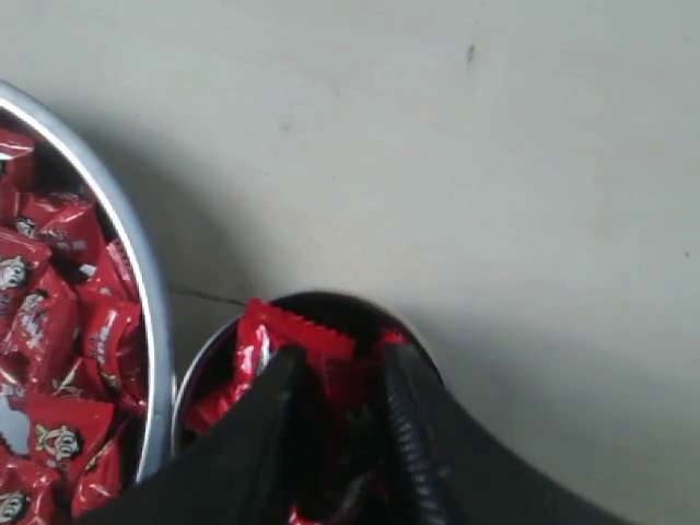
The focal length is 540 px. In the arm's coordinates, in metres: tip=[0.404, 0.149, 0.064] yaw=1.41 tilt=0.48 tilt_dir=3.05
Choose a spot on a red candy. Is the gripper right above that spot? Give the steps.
Red candy: pixel (69, 429)
Where the gripper would land: (346, 383)
Offset right in the image ≈ -0.091 m
Offset up in the image ≈ -0.024 m
Image right, in the arm's axes = (cos(yaw), sin(yaw)) = (cos(1.41), sin(1.41)) = (0.160, 0.987)
Image up, in the arm's axes = (-sin(yaw), cos(yaw)) = (-0.987, 0.160)
Move = offset right * image right + offset up * image up = -0.091 * (0.160, 0.987) + (-0.024) * (-0.987, 0.160) = (0.009, -0.094) m
Target = tip + move = (0.404, 0.149) + (0.009, -0.094) = (0.413, 0.055) m
Length of the move = sqrt(0.009^2 + (-0.094)^2) = 0.094 m
Lined up (within 0.02 m)? 0.094 >= 0.02, so no
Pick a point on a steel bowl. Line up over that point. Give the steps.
Steel bowl: pixel (81, 164)
Where the gripper would land: (346, 383)
Offset right in the image ≈ -0.088 m
Offset up in the image ≈ 0.063 m
Image right, in the arm's axes = (cos(yaw), sin(yaw)) = (cos(1.41), sin(1.41)) = (0.160, 0.987)
Image up, in the arm's axes = (-sin(yaw), cos(yaw)) = (-0.987, 0.160)
Move = offset right * image right + offset up * image up = -0.088 * (0.160, 0.987) + 0.063 * (-0.987, 0.160) = (-0.076, -0.077) m
Target = tip + move = (0.404, 0.149) + (-0.076, -0.077) = (0.328, 0.072) m
Length of the move = sqrt((-0.076)^2 + (-0.077)^2) = 0.108 m
Lined up to begin with (within 0.02 m)? 0.108 >= 0.02, so no
